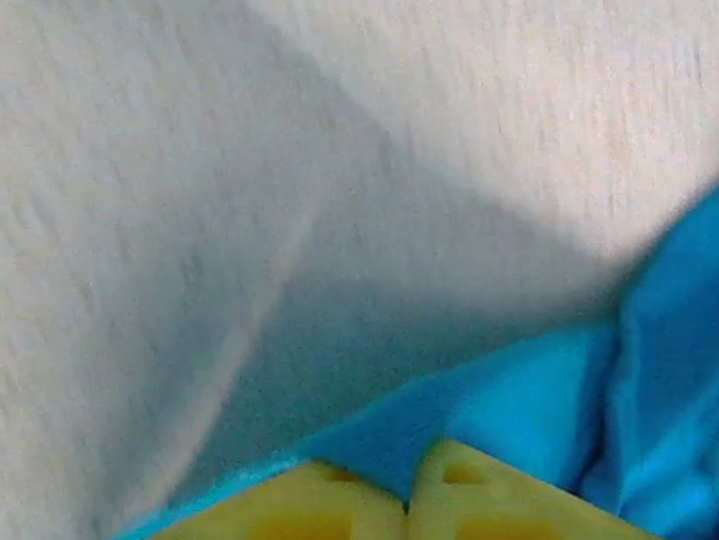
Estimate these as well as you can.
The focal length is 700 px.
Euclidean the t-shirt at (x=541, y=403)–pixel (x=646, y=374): 5.4 cm
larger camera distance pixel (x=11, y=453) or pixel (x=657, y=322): pixel (x=657, y=322)
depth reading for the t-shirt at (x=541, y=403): 29.3 cm
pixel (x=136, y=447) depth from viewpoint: 26.9 cm
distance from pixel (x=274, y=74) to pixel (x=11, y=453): 16.9 cm
